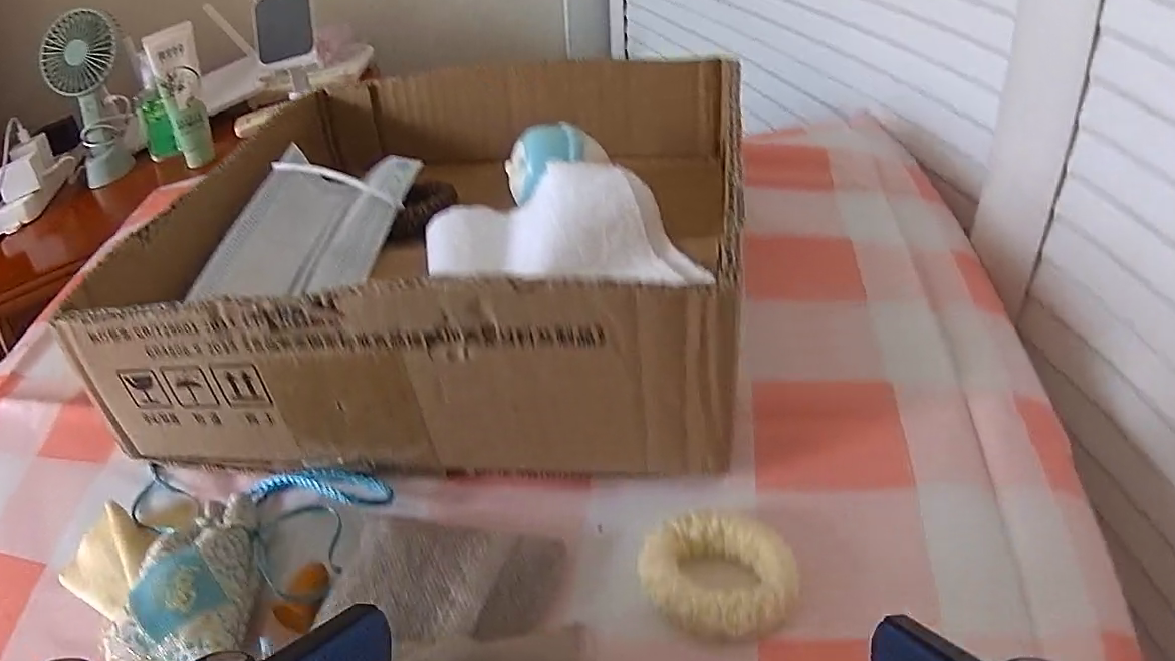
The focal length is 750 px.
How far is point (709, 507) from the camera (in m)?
0.245
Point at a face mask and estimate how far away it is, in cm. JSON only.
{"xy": [296, 236], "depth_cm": 32.8}
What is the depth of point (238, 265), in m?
0.307
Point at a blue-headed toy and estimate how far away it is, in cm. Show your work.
Location: (549, 152)
Endpoints: (507, 176), (587, 133)
Size in pixels = sqrt((587 - 507)^2 + (176 - 133)^2) = 91 px
Physical size ≈ 4.3 cm
Distance = focal length * physical size / size in pixels = 750 * 4.3 / 91 = 35.4 cm
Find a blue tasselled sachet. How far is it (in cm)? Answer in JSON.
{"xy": [188, 582], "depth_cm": 19.6}
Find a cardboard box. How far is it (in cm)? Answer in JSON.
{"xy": [479, 397], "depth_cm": 22.7}
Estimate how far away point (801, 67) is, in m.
0.567
